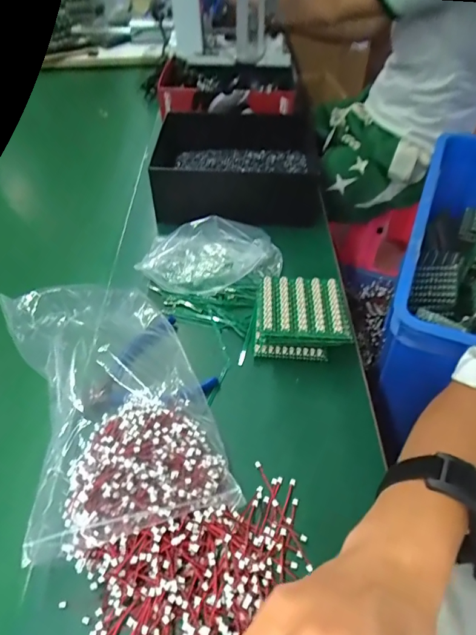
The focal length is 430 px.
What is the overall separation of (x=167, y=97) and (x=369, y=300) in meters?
0.623

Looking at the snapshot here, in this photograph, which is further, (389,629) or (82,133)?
(82,133)

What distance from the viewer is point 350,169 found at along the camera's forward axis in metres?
1.151

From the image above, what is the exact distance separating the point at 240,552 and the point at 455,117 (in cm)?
130.3

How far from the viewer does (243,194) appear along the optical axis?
60.5cm

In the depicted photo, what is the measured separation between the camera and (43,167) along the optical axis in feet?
4.131

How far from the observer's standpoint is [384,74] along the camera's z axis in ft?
3.484

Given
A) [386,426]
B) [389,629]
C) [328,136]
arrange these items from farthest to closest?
[328,136] → [386,426] → [389,629]

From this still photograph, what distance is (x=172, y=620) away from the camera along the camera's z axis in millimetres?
305

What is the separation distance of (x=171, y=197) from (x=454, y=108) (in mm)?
943

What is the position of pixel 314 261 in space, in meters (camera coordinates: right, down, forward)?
(0.123, -0.090, 0.687)

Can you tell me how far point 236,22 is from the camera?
1.029 m

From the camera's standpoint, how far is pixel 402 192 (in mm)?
1125

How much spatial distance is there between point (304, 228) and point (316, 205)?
4.6 centimetres

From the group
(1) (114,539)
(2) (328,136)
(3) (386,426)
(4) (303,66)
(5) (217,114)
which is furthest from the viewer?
(4) (303,66)

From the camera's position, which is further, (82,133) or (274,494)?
(82,133)

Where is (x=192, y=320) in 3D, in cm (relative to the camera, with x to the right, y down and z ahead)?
(-5.4, 0.3, 50.9)

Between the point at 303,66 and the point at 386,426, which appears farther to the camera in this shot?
the point at 303,66

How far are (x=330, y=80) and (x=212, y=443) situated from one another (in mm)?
2358

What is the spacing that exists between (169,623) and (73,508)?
0.107m

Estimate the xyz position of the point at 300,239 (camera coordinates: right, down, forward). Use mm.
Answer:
(96, -120, 658)

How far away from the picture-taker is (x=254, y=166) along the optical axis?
0.682 meters

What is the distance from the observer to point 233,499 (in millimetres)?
359
